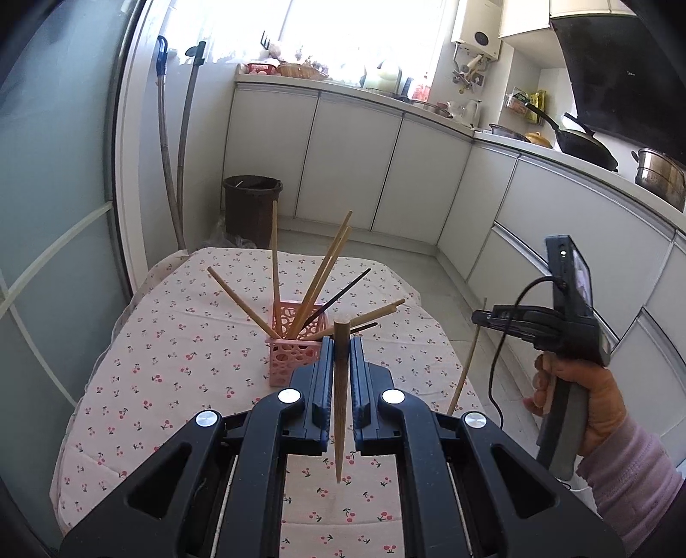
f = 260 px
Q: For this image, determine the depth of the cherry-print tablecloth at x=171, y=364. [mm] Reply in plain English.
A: The cherry-print tablecloth at x=171, y=364 lies at roughly 312 millimetres from the camera.
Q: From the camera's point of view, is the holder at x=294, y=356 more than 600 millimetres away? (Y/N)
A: N.
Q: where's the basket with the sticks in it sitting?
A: It's on the table, on top of the patterned tablecloth.
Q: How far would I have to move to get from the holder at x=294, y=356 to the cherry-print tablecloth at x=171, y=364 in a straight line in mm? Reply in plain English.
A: The estimated distance from the cherry-print tablecloth at x=171, y=364 to the holder at x=294, y=356 is 196 millimetres.
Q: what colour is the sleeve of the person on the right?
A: The sleeve is a light purple, mauve-like colour.
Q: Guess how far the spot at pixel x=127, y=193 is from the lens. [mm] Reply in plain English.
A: Seen from the camera, the spot at pixel x=127, y=193 lies at a depth of 328 millimetres.
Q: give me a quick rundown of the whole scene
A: It's a kitchen with pale cabinets and a bright window, seen past black gripper fingers holding a wooden stick over a cloth-covered table. A small pink basket on the table holds several more sticks, and pots and pans sit on the counter at the right. A person's hand on the right is holding another black gripper device, which also has a stick.
